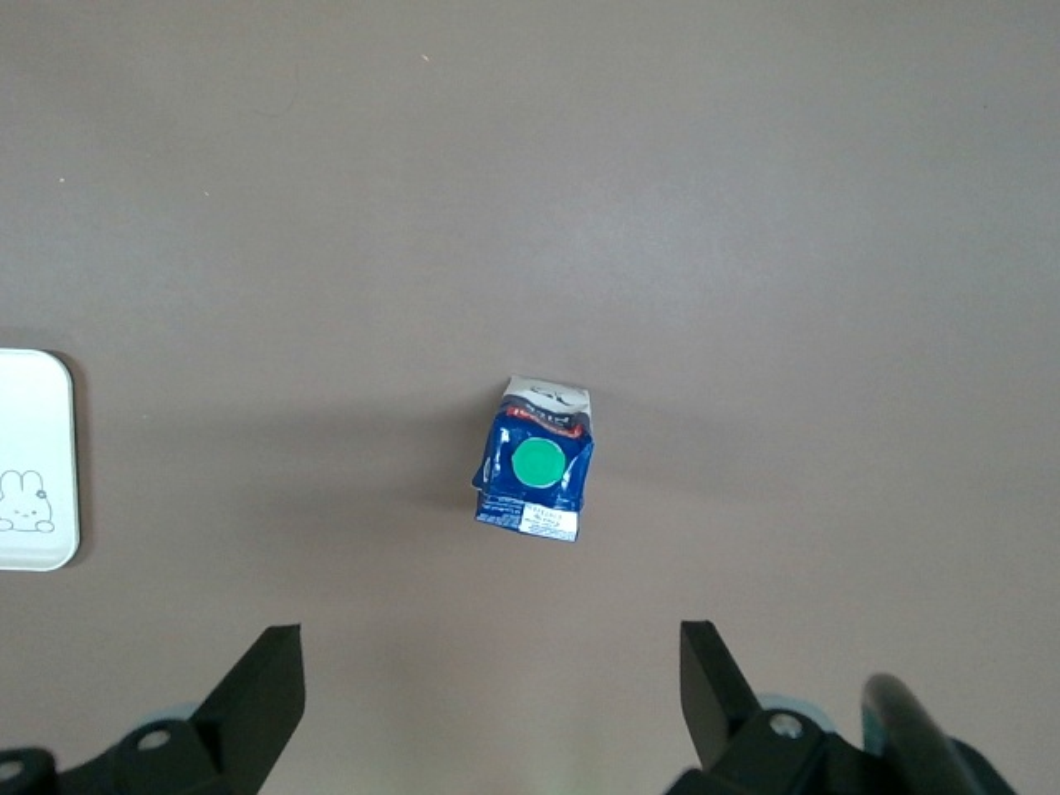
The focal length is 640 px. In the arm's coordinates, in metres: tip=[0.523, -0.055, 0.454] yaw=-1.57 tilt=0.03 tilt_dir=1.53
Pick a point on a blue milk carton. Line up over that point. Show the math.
Blue milk carton: at (532, 472)
Spot straight below the gripper: (526, 446)
Error right in the image: about 0.004 m
Error up in the image: about -0.017 m
Image right, in the arm's axes = (cos(yaw), sin(yaw)) = (cos(-1.57), sin(-1.57)) = (0.001, -1.000)
Image up, in the arm's axes = (-sin(yaw), cos(yaw)) = (1.000, 0.001)
Move = error right * image right + error up * image up = 0.004 * (0.001, -1.000) + (-0.017) * (1.000, 0.001) = (-0.017, -0.004) m
Goal = tip + move = (0.523, -0.055) + (-0.017, -0.004) = (0.506, -0.059) m
Distance to move = sqrt((-0.017)^2 + (-0.004)^2) = 0.017 m
Already lined up (within 0.02 m)? 0.017 < 0.02, so yes
